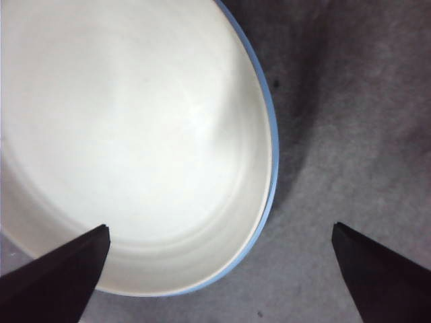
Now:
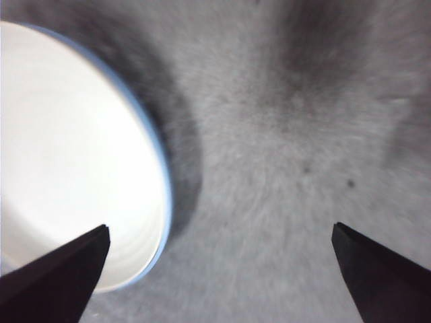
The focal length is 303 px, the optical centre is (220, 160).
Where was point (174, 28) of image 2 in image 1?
out of view
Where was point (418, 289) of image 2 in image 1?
on the gripper
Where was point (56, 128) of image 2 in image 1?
out of view
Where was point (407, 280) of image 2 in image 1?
on the gripper
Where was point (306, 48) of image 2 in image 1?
out of view
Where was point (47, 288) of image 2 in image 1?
on the gripper
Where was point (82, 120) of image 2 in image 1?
out of view
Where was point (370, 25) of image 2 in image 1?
out of view
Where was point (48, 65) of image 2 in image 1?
out of view
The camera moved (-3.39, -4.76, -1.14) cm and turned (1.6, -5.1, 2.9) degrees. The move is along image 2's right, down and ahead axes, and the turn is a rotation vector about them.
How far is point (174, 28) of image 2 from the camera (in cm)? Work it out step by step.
Same point in image 1: out of view, so can't triangulate
Depth ~ 17.4 cm
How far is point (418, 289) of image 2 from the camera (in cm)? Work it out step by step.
Same point in image 1: it moves with the camera, so can't triangulate
Depth ~ 7.6 cm
